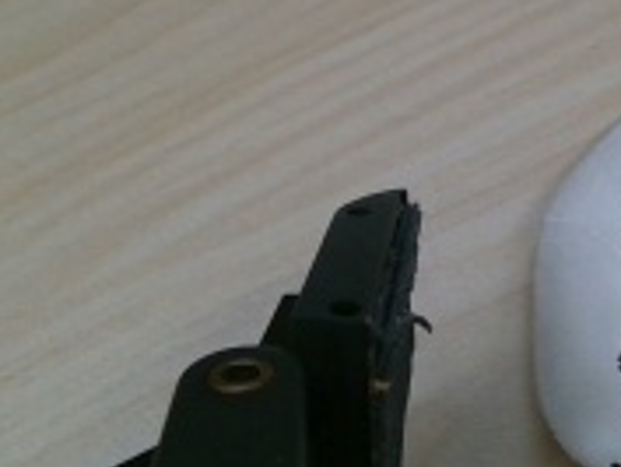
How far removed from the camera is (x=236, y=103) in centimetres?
16.5

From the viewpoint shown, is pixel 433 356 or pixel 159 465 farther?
pixel 433 356

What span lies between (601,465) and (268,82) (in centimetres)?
10.2

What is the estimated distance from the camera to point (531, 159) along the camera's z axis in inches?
5.94

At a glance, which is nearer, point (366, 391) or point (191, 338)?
point (366, 391)

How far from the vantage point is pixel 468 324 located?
13.5 cm

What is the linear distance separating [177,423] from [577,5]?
0.14 m

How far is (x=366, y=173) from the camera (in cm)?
15.3

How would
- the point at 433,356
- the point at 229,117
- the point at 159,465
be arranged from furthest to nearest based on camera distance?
the point at 229,117 > the point at 433,356 > the point at 159,465

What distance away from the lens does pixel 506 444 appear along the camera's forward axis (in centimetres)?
12.4

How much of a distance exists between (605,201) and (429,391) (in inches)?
1.98

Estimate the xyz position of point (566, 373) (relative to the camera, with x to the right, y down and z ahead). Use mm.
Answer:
(44, 24, 127)

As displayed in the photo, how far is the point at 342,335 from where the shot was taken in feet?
0.25

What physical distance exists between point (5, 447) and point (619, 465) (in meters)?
0.10

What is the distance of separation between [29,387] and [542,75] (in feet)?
0.38

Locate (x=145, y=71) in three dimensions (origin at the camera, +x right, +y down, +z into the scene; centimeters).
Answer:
(-3.4, -3.5, 17.2)

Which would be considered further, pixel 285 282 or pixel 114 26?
pixel 114 26

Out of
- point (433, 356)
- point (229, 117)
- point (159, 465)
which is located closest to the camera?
point (159, 465)

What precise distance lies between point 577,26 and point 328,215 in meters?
0.07

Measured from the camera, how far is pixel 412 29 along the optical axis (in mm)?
171

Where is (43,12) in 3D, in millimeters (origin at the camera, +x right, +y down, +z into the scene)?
(-58, -49, 183)

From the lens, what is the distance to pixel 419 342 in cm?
13.5

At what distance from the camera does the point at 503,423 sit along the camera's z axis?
0.13 meters
